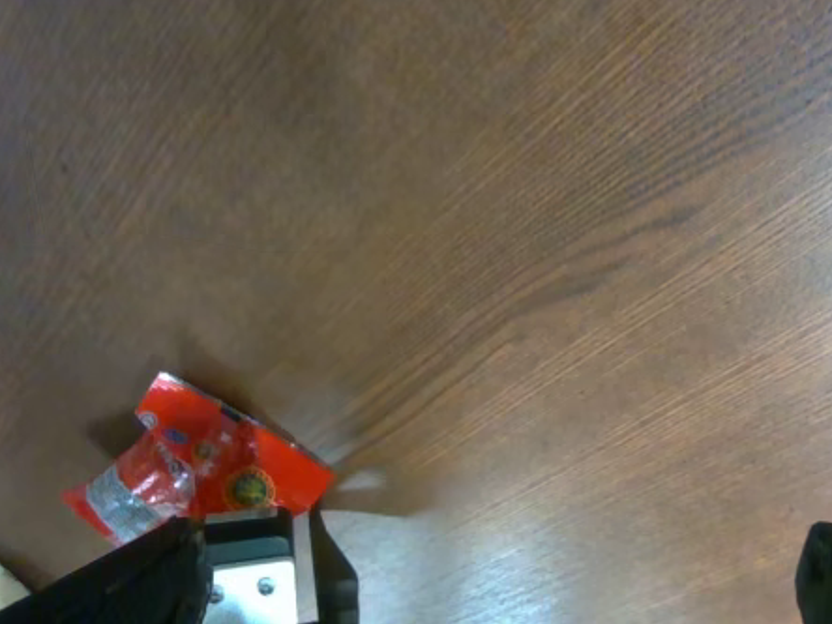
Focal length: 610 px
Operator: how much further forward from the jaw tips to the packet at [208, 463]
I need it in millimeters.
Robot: roughly 219 mm
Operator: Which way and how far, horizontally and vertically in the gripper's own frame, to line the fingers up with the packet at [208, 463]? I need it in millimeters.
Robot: left 173 mm and down 149 mm
